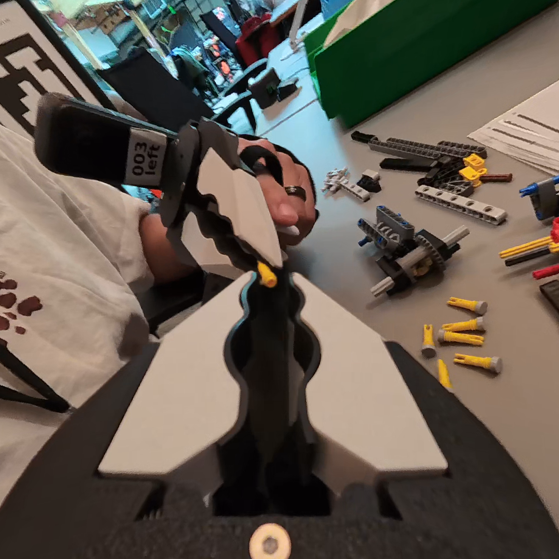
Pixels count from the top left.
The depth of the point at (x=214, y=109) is 170.7 centimeters.
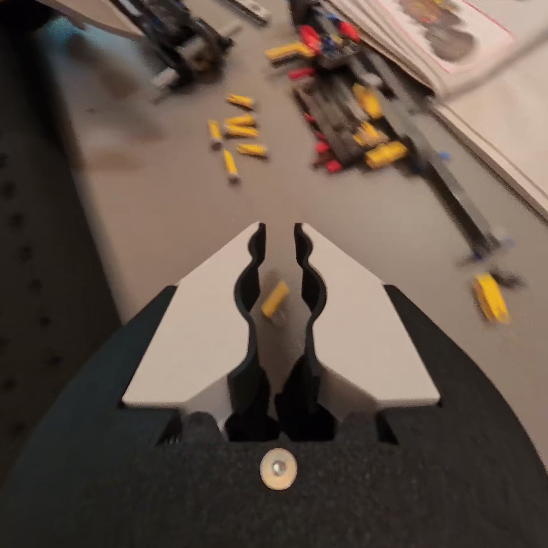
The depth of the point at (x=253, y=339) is 7.9 centimeters.
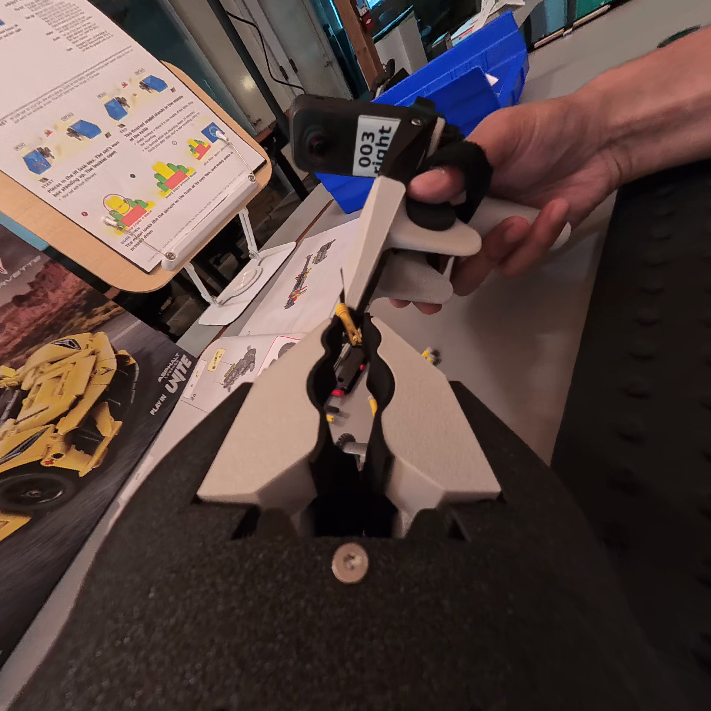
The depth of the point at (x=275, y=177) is 416.6 centimeters.
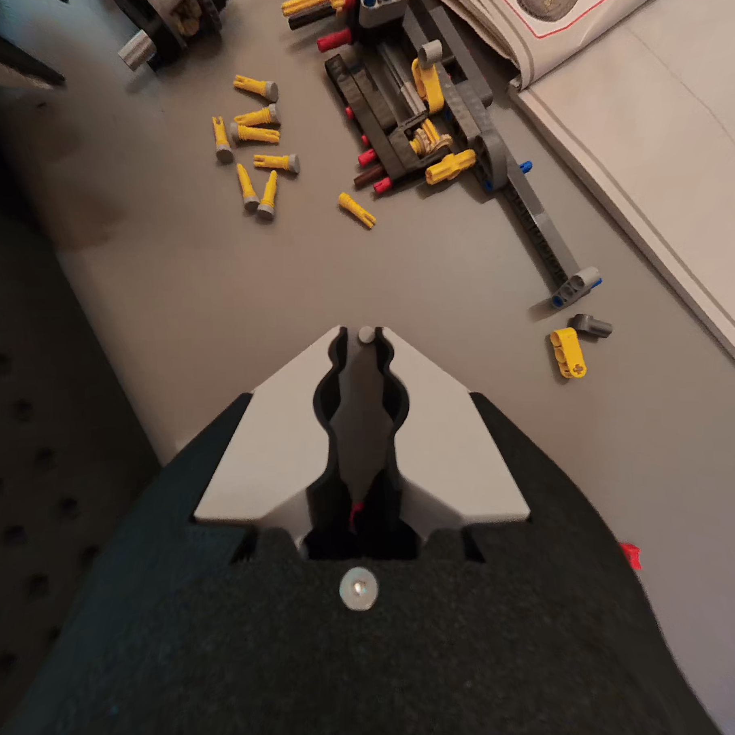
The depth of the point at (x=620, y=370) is 15.7 centimeters.
